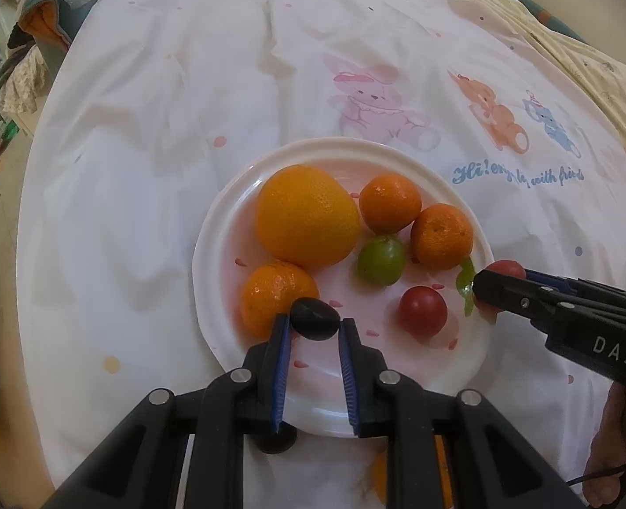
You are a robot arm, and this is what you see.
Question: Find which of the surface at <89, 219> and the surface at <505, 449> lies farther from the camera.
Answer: the surface at <89, 219>

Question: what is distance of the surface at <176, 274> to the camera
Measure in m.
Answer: 0.146 m

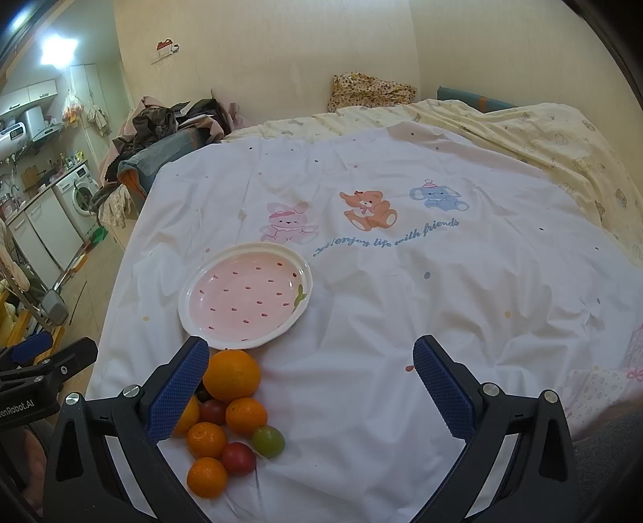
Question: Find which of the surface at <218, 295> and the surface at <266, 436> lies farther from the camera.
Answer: the surface at <218, 295>

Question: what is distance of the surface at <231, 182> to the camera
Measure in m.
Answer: 0.626 m

